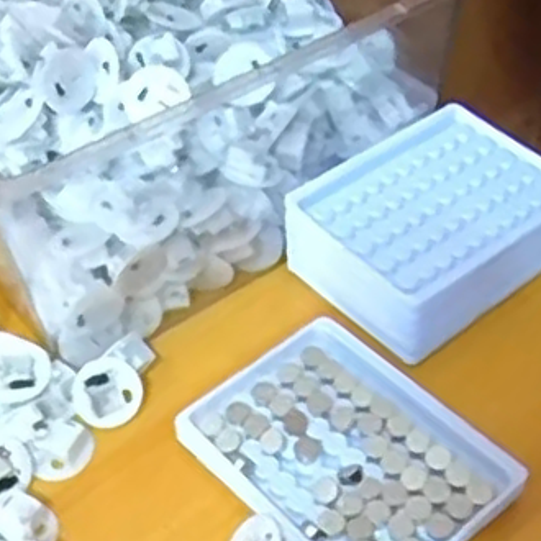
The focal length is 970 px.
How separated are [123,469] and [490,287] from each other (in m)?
0.20

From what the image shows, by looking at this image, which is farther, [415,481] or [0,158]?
[0,158]

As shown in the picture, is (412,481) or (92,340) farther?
(92,340)

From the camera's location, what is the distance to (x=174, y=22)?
532mm

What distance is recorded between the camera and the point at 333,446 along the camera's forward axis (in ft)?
1.44

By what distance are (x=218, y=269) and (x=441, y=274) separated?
0.12 m

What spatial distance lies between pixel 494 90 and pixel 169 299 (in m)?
0.79

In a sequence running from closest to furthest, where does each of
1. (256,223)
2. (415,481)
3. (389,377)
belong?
(415,481) < (389,377) < (256,223)

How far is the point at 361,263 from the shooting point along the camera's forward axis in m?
0.47

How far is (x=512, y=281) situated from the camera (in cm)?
49.6

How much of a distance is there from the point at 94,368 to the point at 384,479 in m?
0.15

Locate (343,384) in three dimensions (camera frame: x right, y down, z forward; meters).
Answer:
(0.035, 0.054, 0.463)

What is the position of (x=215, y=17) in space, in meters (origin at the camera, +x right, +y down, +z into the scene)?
(-0.030, -0.140, 0.527)

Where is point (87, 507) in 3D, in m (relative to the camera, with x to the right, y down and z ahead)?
(-0.090, 0.116, 0.477)

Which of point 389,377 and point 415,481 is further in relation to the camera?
point 389,377

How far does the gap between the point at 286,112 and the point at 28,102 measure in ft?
0.43

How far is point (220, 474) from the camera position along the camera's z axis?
0.44 metres

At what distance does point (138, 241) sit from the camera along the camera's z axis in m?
0.47

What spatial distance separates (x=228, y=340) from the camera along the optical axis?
512mm

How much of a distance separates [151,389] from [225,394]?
0.170ft

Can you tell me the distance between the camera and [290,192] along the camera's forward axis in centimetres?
50.2

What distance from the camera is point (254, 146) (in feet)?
1.63

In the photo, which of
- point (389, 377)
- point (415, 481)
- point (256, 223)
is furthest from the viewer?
point (256, 223)
